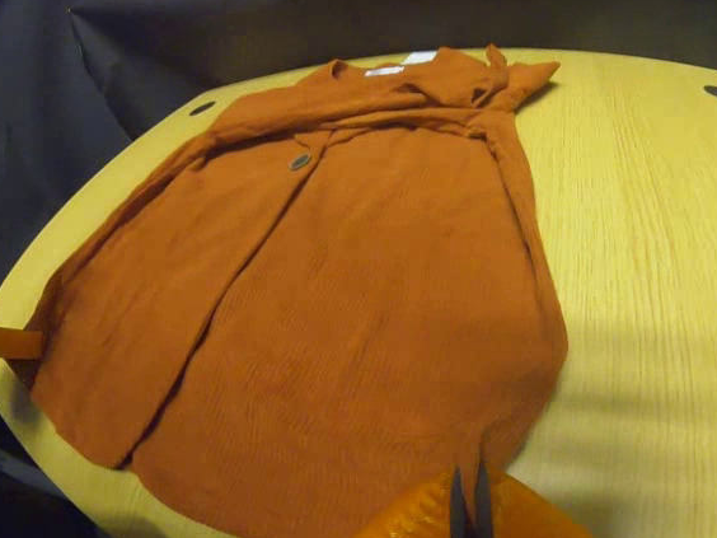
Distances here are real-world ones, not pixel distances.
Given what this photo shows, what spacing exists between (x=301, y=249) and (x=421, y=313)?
102mm

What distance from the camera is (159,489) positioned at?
0.170 meters

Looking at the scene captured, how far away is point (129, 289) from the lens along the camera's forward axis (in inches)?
11.83

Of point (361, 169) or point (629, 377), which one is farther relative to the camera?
point (361, 169)

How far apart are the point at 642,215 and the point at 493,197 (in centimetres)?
10.0

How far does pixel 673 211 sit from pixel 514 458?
205mm

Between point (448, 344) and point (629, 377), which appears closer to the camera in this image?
point (629, 377)

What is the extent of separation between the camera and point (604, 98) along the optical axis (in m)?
0.341

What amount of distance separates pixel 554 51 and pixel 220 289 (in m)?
0.582

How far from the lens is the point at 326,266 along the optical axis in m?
0.249

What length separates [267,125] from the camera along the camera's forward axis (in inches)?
16.02

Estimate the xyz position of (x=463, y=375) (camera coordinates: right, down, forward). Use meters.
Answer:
(0.046, 0.055, 0.172)

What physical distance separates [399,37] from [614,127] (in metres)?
0.430

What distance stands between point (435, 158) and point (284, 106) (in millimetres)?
220

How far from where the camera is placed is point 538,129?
31.5cm

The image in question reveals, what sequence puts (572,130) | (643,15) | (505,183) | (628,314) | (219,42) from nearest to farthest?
1. (628,314)
2. (505,183)
3. (572,130)
4. (643,15)
5. (219,42)

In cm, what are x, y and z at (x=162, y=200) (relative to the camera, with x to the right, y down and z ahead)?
(-21.4, -8.4, 39.4)

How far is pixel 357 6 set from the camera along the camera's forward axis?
527mm

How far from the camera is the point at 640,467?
0.114 m

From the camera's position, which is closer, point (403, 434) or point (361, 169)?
point (403, 434)

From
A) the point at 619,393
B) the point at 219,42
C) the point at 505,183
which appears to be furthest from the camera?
the point at 219,42

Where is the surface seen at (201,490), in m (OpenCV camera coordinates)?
(-0.087, 0.117, 0.164)

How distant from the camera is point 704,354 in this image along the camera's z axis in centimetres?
13.5
